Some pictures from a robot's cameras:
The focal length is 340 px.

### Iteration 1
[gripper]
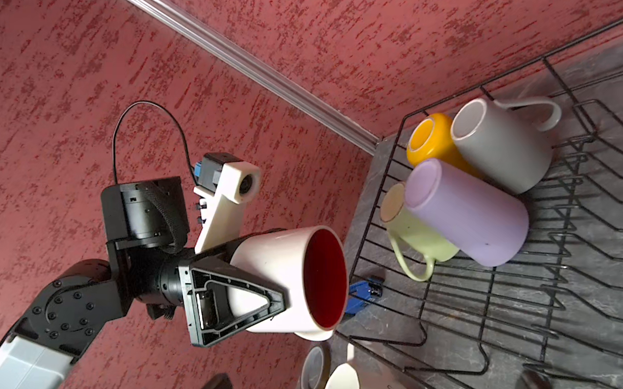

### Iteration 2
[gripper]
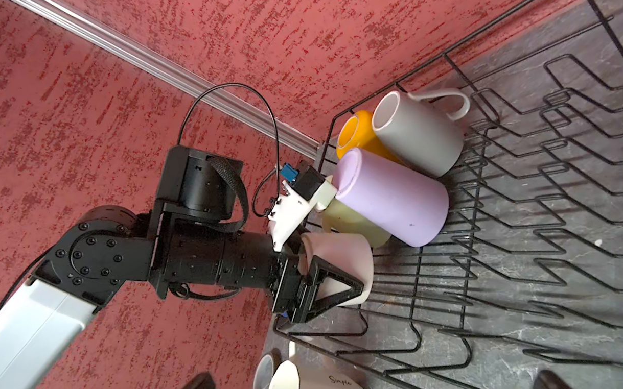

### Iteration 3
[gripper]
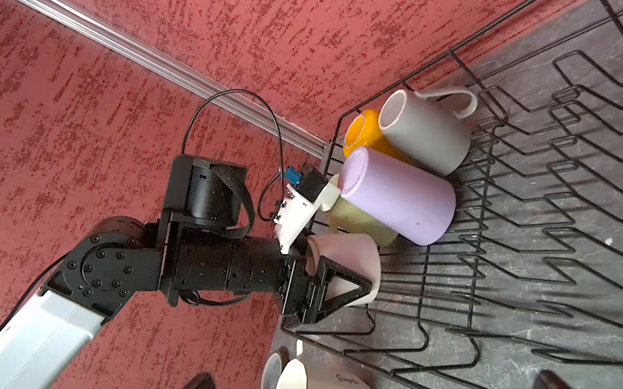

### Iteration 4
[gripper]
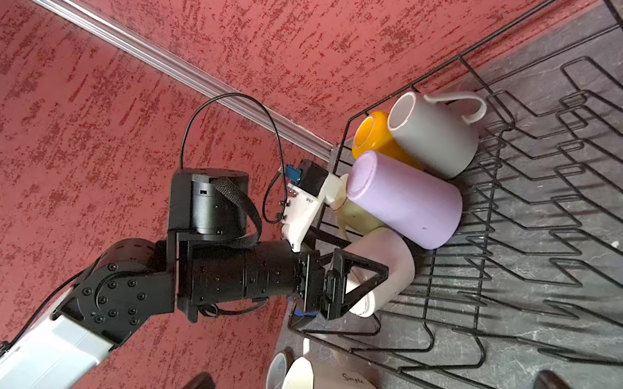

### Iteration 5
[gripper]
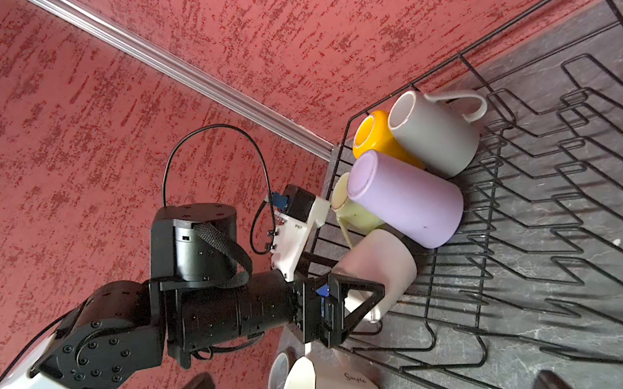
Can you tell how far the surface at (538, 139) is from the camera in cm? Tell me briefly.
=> The camera is 36.5 centimeters from the surface at (538, 139).
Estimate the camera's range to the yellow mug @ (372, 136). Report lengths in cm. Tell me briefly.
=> Its depth is about 47.6 centimeters.
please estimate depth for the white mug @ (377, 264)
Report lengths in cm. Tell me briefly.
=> I'd estimate 40.1 centimeters.
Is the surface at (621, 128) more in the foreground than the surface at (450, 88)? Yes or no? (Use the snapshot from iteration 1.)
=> yes
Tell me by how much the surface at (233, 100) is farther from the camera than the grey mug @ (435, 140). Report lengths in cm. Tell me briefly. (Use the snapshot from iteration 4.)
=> Close to 46.9 centimeters.
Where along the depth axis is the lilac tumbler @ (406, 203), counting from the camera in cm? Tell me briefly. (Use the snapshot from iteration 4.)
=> Estimated at 37.8 centimeters.
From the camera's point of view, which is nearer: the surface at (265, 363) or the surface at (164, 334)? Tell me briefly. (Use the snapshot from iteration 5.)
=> Closer: the surface at (164, 334)
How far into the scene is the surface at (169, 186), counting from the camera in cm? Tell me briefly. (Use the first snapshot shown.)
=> It's 37.6 centimeters away.
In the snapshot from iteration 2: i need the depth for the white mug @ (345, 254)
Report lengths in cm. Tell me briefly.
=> Maybe 40.8 centimeters.
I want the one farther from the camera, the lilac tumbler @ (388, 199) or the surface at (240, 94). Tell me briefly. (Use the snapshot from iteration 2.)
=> The surface at (240, 94).
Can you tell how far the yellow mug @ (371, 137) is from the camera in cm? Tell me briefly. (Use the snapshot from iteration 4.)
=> About 47.7 centimeters.
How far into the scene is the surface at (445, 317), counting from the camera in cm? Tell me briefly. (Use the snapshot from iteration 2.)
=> Depth: 38.2 centimeters.
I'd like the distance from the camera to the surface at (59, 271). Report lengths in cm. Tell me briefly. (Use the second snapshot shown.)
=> The camera is 31.7 centimeters from the surface at (59, 271).
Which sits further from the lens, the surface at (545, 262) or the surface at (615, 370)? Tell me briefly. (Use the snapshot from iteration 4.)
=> The surface at (545, 262), it's more distant.
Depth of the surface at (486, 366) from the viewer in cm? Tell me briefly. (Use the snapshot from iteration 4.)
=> Around 33.0 centimeters.
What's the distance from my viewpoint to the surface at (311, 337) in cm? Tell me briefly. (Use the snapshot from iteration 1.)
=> Roughly 31.4 centimeters from the viewpoint.
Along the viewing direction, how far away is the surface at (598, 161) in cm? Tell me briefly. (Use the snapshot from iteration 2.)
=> Close to 28.5 centimeters.
